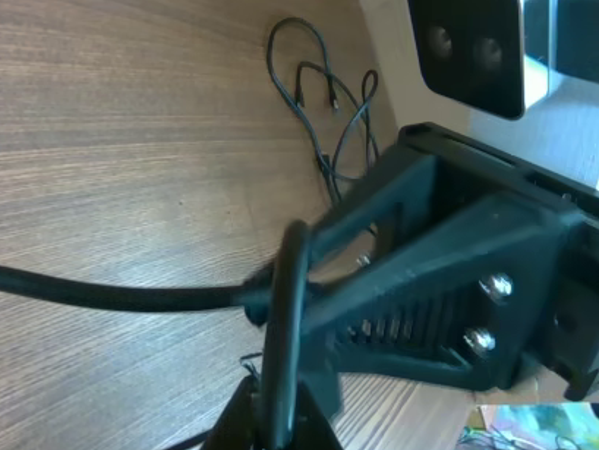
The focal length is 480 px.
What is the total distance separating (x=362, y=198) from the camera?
15.3 centimetres

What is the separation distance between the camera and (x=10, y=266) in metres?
0.295

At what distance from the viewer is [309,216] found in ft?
1.913

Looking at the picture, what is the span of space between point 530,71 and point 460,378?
0.094 metres

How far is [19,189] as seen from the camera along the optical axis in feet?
1.018

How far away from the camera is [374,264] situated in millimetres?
131

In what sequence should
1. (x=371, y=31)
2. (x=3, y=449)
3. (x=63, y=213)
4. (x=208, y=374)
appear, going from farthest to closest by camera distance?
(x=371, y=31) > (x=208, y=374) > (x=63, y=213) > (x=3, y=449)

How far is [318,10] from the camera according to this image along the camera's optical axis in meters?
0.728

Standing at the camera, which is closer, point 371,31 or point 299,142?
point 299,142

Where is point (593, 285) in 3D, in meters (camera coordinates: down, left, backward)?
(0.018, -0.086, -0.142)

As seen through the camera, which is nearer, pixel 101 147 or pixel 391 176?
pixel 391 176

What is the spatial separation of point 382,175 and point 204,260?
0.976 ft

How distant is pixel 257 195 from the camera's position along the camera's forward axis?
0.511 metres

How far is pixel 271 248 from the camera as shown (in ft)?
1.681

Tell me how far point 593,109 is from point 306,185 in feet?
1.495

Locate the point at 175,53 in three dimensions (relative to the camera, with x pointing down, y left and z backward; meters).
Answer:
(-0.167, 0.122, -0.460)

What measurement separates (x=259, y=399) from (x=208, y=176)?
401 mm
